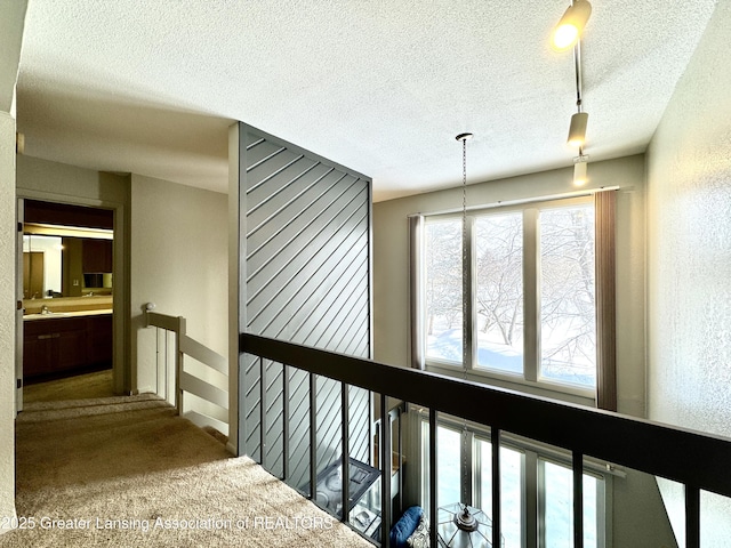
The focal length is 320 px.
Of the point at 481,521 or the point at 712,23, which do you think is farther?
the point at 481,521

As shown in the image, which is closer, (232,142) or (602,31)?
(602,31)

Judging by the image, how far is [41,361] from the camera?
402cm

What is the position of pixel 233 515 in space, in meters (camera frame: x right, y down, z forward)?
(-0.67, 1.22, 1.64)

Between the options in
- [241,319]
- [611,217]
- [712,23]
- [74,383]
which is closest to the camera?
[712,23]

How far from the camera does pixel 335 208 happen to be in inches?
128

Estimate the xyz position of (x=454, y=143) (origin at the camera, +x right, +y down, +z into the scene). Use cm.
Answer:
(74, -109, 271)

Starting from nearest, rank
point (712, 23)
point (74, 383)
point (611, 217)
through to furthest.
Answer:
point (712, 23), point (611, 217), point (74, 383)

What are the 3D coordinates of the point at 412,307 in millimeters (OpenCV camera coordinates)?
(652, 463, 4461)

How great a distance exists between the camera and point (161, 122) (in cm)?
230

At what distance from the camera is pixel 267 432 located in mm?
2525

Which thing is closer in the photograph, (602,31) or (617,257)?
(602,31)

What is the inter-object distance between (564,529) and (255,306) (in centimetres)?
383

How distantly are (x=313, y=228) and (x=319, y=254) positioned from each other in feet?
0.79

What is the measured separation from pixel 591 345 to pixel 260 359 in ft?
10.5

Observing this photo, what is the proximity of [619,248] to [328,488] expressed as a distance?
3489 millimetres

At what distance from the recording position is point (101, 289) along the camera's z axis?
17.1ft

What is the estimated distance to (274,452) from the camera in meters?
2.59

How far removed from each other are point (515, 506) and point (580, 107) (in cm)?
396

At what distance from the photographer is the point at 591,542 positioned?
319cm

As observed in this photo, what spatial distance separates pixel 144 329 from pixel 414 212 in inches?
138

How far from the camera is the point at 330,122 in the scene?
236 cm

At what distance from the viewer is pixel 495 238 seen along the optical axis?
3.91 meters
